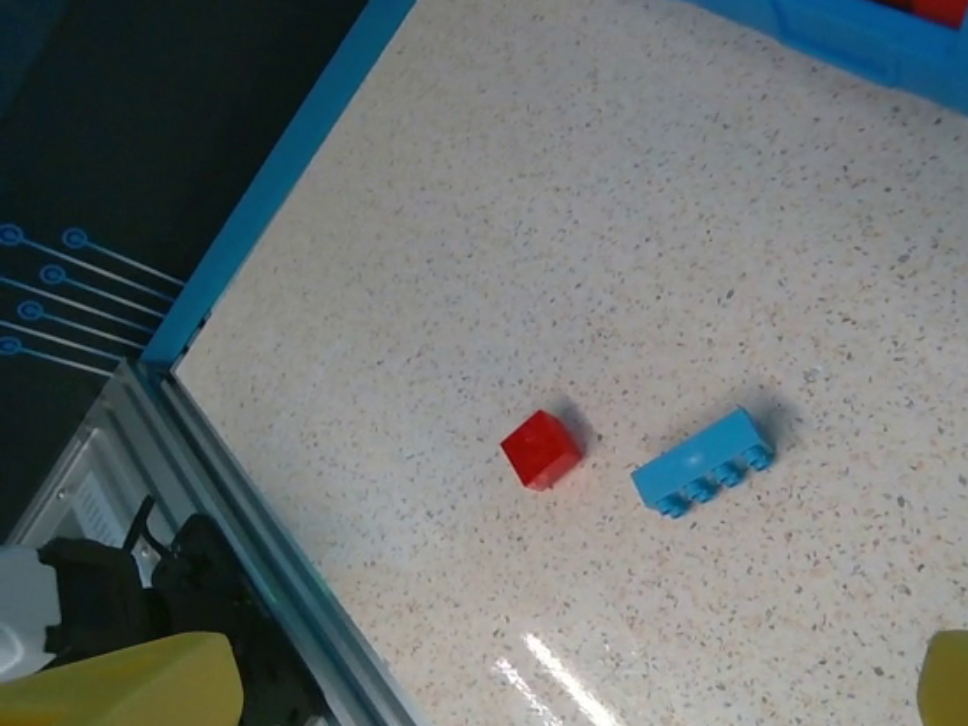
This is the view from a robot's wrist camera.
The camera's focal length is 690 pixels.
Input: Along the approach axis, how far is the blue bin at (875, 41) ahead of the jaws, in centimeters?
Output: 28.4 centimeters
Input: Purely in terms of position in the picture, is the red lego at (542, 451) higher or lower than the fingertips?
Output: higher
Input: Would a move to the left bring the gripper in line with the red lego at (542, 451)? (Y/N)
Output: Y
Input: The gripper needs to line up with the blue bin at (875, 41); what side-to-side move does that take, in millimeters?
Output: right: 137 millimeters
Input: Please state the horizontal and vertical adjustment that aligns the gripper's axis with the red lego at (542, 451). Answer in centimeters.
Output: left: 1.6 centimeters, then down: 11.4 centimeters
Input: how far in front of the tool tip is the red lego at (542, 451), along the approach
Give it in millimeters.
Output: 259 millimeters
